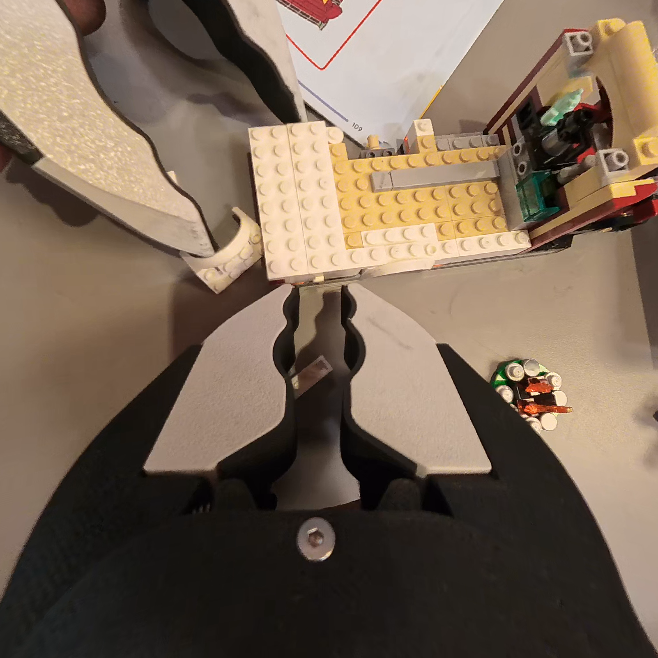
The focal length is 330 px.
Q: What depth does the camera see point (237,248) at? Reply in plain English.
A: Relative to the camera, point (237,248) sits at a depth of 12.8 cm.
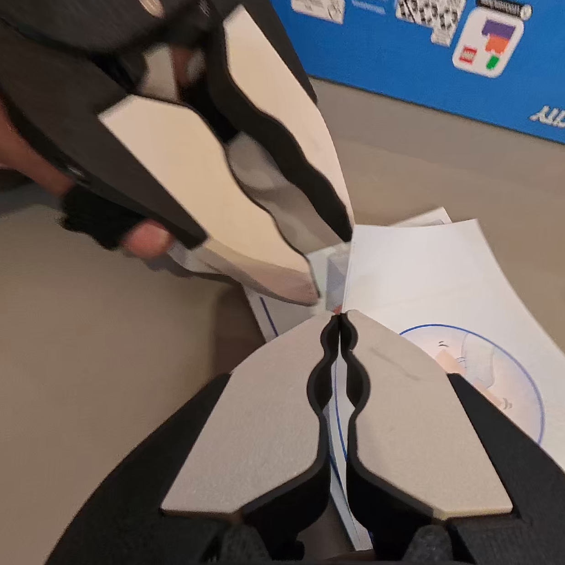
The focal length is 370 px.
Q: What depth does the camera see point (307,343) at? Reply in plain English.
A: Relative to the camera, point (307,343) sits at a depth of 10.6 cm.
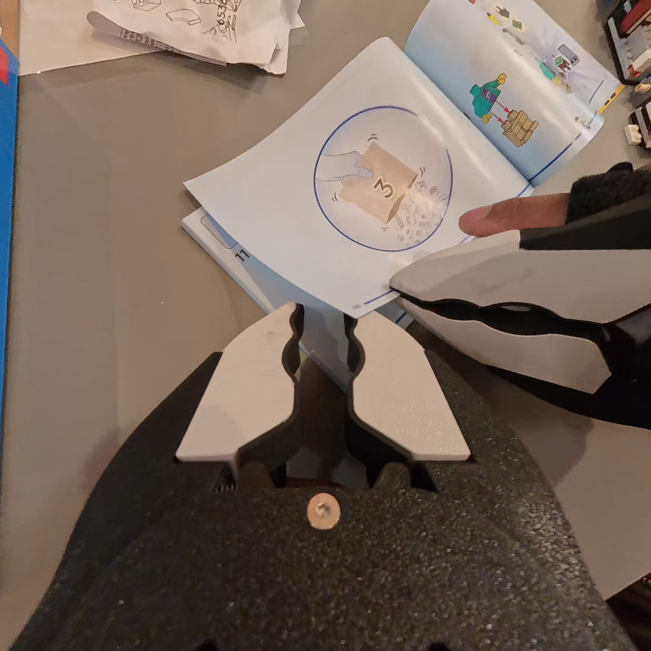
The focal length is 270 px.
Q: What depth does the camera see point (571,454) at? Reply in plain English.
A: Relative to the camera, point (571,454) sits at a depth of 15.9 cm.
